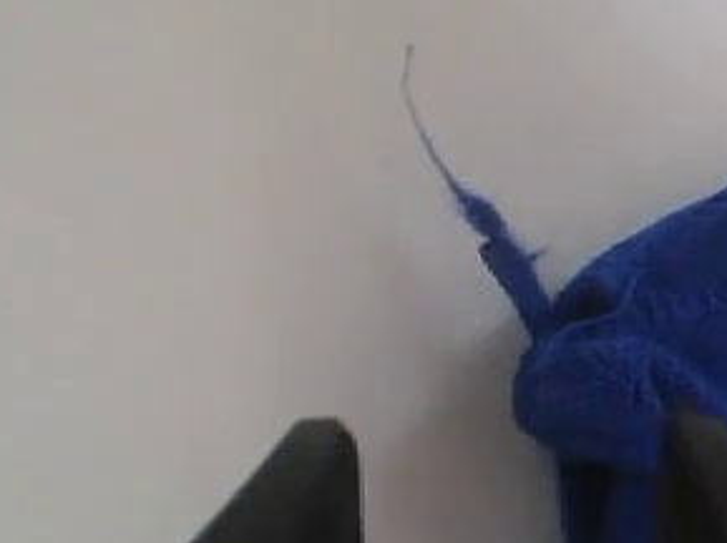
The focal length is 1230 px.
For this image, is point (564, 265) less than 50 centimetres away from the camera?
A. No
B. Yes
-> B
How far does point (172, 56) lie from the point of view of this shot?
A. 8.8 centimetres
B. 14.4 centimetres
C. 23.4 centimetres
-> C
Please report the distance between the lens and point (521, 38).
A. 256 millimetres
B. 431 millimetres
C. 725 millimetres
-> A
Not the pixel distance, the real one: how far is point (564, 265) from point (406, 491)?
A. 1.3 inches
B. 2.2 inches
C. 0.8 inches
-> B
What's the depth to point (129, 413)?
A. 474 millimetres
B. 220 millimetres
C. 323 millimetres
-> B
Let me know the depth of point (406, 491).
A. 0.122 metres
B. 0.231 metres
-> B
